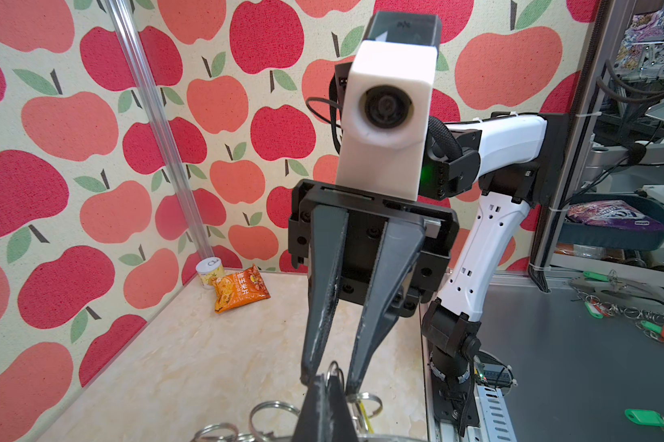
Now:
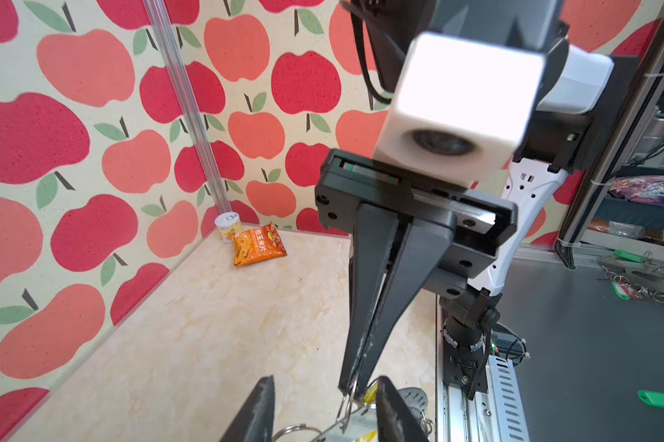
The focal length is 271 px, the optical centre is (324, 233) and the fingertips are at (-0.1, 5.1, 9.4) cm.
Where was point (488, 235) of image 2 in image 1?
[439, 239]
